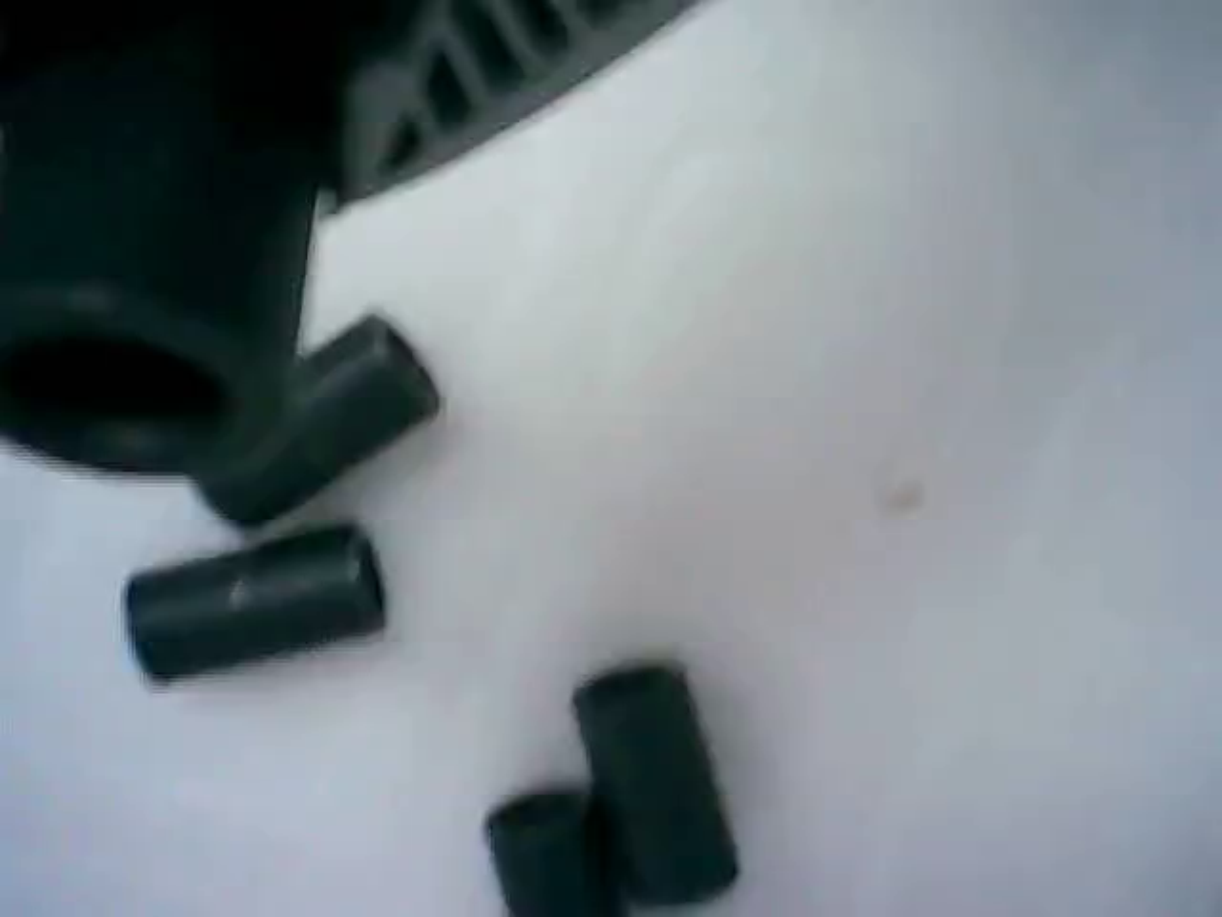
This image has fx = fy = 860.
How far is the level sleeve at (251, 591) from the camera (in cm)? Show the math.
Actual size ≈ 3.3 cm
Endpoints: (241, 550), (268, 657)
Size in pixels = √((268 - 241)² + (657 - 550)²) = 110 px
Depth = focal length × actual size / size in pixels = 860 × 3.3 / 110 = 25.8 cm
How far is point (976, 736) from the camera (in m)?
0.29
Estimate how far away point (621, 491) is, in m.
0.30
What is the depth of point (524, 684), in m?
0.28
